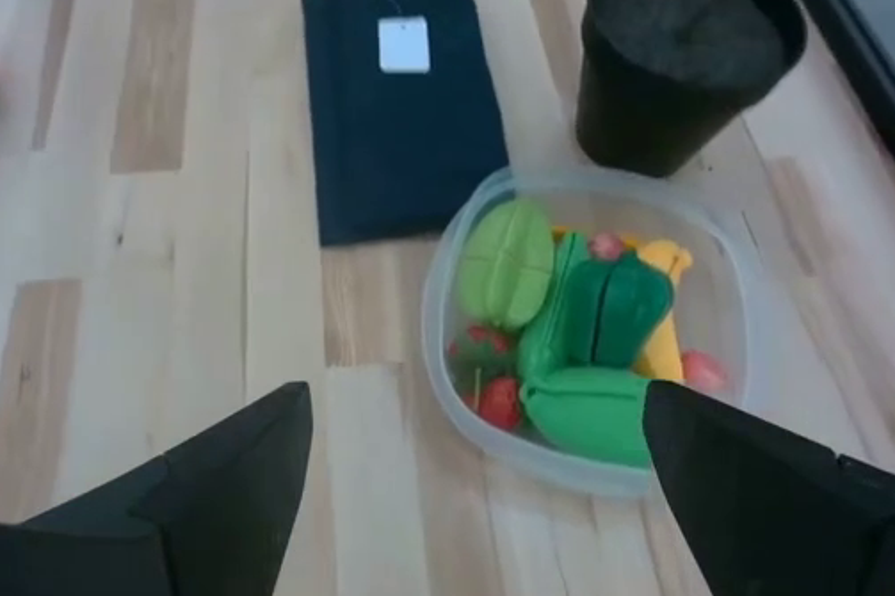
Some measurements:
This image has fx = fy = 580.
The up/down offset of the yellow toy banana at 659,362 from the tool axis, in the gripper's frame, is 0.078 metres down.
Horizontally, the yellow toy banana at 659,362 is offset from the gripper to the right.
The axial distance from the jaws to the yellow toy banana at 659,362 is 0.174 metres.
